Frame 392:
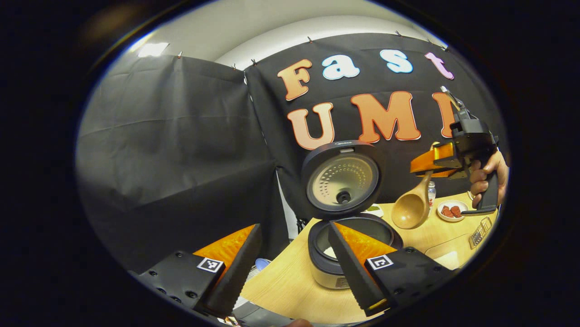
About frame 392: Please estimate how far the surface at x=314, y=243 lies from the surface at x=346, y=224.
The distance is about 13.7 cm.

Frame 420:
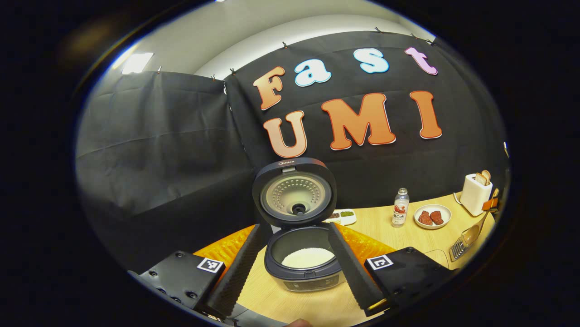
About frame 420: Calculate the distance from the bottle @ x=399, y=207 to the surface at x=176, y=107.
The distance is about 133.7 cm.

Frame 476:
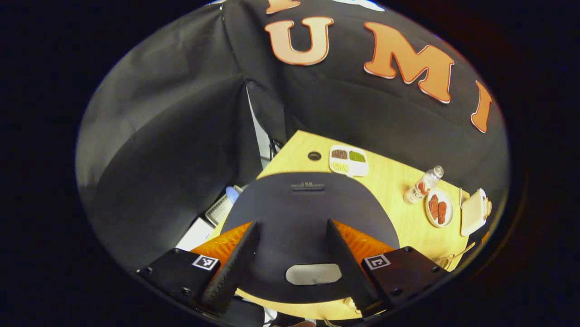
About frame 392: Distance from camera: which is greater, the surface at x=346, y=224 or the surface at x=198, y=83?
Farther: the surface at x=198, y=83

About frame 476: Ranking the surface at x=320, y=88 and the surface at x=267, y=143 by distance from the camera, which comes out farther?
The surface at x=267, y=143 is more distant.

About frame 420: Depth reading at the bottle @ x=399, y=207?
It's 42.0 cm away.

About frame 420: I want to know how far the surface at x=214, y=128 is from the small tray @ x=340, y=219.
Straight line: 104.6 cm.

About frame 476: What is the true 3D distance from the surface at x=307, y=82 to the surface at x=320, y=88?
Looks like 6.1 cm.

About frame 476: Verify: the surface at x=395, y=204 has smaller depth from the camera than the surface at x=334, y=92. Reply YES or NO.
YES

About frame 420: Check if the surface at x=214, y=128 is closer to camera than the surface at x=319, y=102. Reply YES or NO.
NO

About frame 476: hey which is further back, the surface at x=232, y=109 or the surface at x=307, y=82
I'd go with the surface at x=232, y=109.

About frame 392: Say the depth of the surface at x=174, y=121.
It's 51.6 cm away.

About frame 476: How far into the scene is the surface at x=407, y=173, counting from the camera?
The camera is 47.9 cm from the surface at x=407, y=173.

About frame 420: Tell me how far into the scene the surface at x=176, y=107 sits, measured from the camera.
The camera is 64.6 cm from the surface at x=176, y=107.

